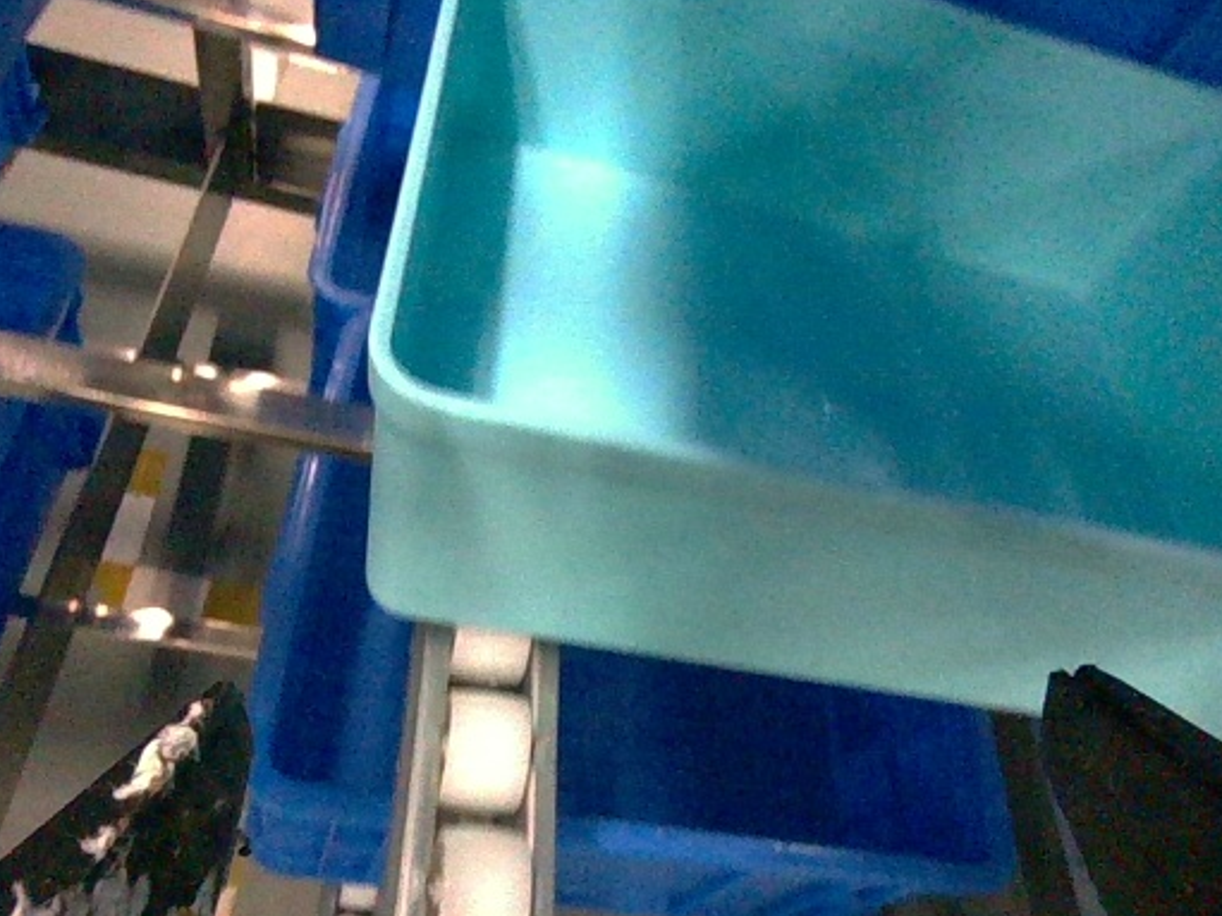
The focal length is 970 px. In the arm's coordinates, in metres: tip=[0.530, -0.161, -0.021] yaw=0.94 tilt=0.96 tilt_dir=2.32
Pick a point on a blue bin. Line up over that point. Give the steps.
Blue bin: pixel (819, 379)
Spot straight below the gripper: (446, 825)
Offset right in the image ≈ 0.139 m
Offset up in the image ≈ 0.161 m
Image right, in the arm's axes = (cos(yaw), sin(yaw)) = (cos(0.94), sin(0.94)) = (0.590, 0.808)
Image up, in the arm's axes = (-sin(yaw), cos(yaw)) = (-0.808, 0.590)
Move = offset right × image right + offset up × image up = 0.139 × (0.590, 0.808) + 0.161 × (-0.808, 0.590) = (-0.048, 0.207) m
Goal = tip + move = (0.530, -0.161) + (-0.048, 0.207) = (0.482, 0.046) m
Distance to move = √((-0.048)² + 0.207²) = 0.212 m
Already lined up (within 0.02 m)? 0.212 ≥ 0.02, so no
